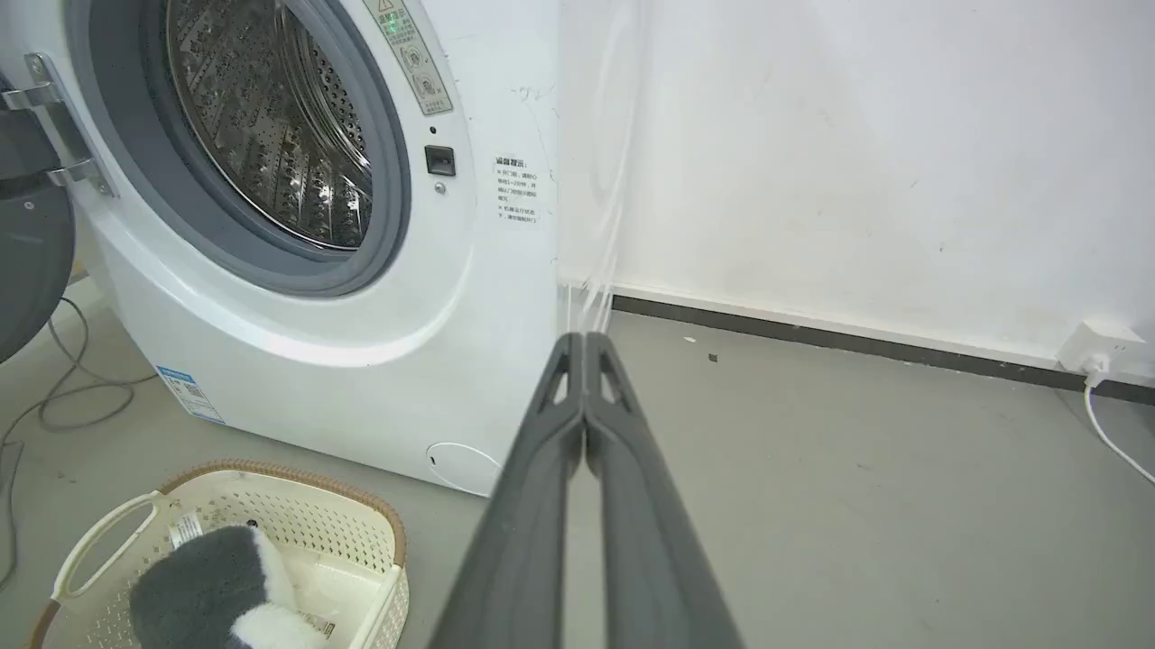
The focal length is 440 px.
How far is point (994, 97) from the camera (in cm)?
61.6
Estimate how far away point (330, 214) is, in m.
0.711
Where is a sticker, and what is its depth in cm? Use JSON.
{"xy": [519, 205], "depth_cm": 32.9}
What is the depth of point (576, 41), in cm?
29.3
